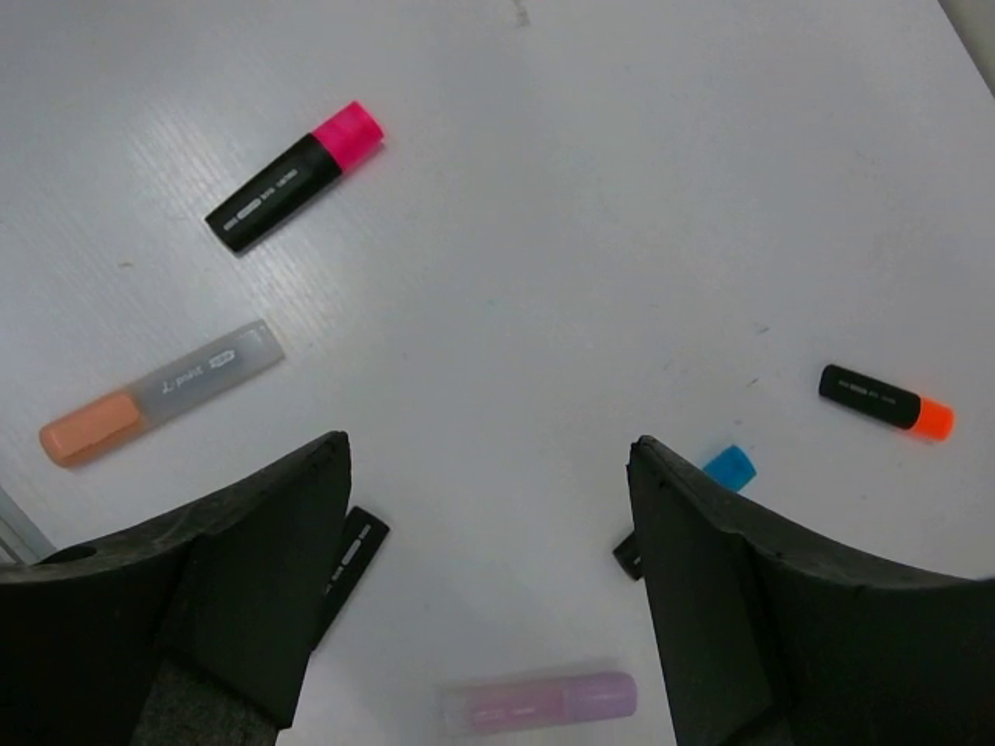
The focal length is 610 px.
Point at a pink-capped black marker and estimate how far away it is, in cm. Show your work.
Position in the image: (330, 151)
Edge pixels: (218, 235), (372, 119)
Size in the image = sqrt((372 - 218)^2 + (235 - 119)^2) = 193 px
Actual size: about 10.3 cm
Depth = focal length * actual size / size in the image = 610 * 10.3 / 193 = 32.6 cm
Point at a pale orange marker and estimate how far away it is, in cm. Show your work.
Position in the image: (243, 353)
Edge pixels: (151, 375), (171, 417)
Size in the image = sqrt((171 - 151)^2 + (417 - 375)^2) = 47 px
Actual size: about 2.4 cm
Depth = focal length * actual size / size in the image = 610 * 2.4 / 47 = 31.1 cm
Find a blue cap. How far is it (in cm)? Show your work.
Position in the image: (731, 467)
Edge pixels: (718, 456), (746, 484)
Size in the image = sqrt((746 - 718)^2 + (484 - 456)^2) = 40 px
Actual size: about 2.5 cm
Depth = focal length * actual size / size in the image = 610 * 2.5 / 40 = 38.1 cm
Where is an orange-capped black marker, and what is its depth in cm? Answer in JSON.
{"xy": [879, 400], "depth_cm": 41.8}
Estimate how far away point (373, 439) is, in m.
0.34
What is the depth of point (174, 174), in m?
0.32
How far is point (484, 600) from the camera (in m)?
0.35
